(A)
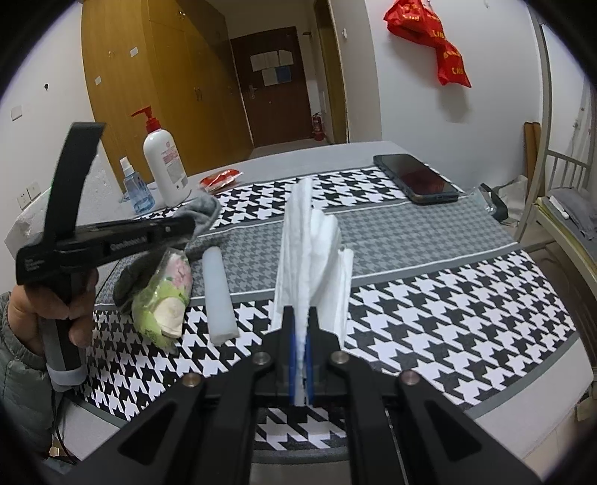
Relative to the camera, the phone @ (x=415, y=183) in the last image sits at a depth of 272mm.
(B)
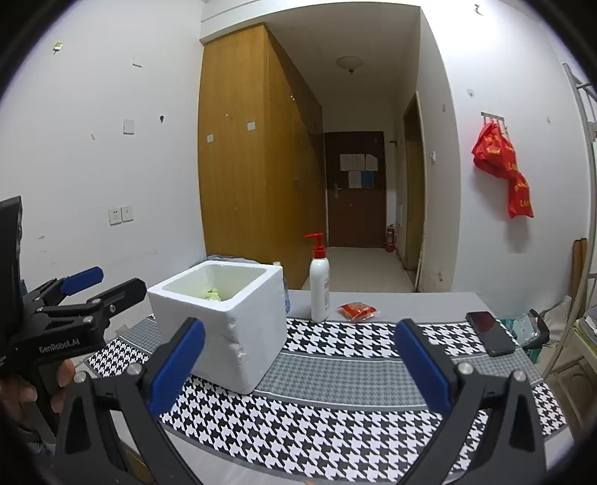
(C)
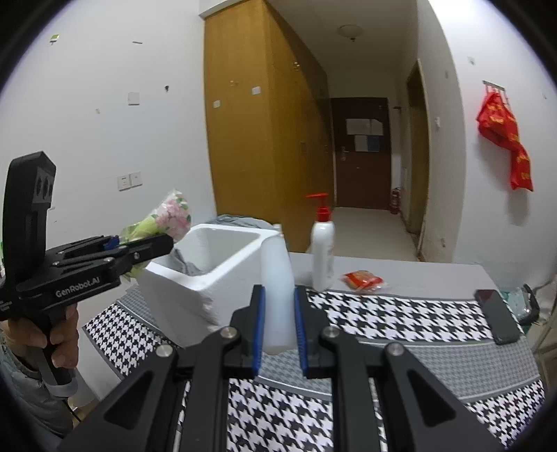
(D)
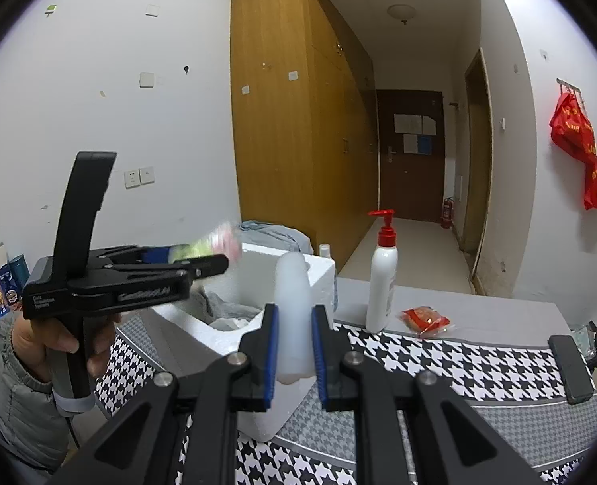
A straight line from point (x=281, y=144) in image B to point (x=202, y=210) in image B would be 843mm long.
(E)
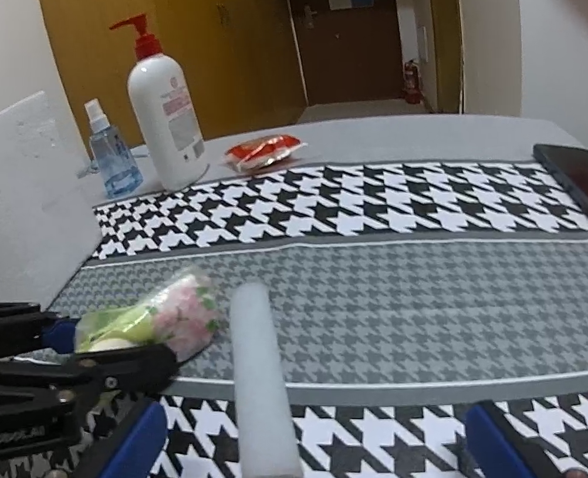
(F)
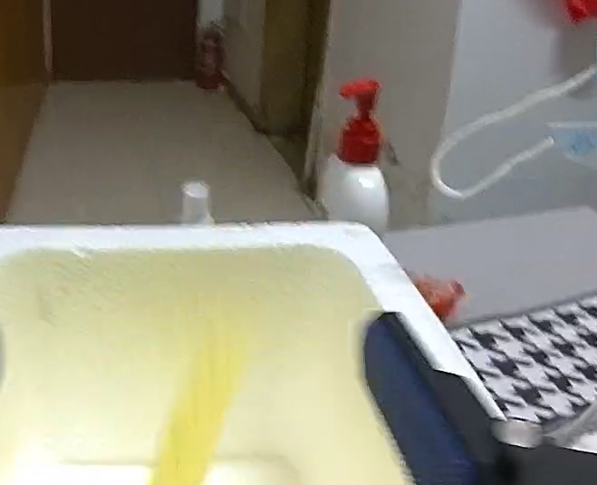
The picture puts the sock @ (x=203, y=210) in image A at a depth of 221mm.
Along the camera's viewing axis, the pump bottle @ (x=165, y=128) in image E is 336mm out.
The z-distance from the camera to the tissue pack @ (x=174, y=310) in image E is 162mm.
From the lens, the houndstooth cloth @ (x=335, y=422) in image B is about 249mm away.
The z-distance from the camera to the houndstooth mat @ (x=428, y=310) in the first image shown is 148mm.
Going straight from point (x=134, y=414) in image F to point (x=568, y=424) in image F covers 307mm.
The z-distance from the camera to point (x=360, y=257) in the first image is 203mm.
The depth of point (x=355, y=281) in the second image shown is 2594mm.
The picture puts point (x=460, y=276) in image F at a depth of 533mm.
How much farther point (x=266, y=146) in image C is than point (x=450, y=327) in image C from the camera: 1147mm.
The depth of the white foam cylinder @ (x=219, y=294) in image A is 181mm.
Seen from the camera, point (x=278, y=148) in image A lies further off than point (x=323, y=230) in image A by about 3143mm.
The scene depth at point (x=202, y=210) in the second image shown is 1712mm.
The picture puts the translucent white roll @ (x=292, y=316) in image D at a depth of 113mm.
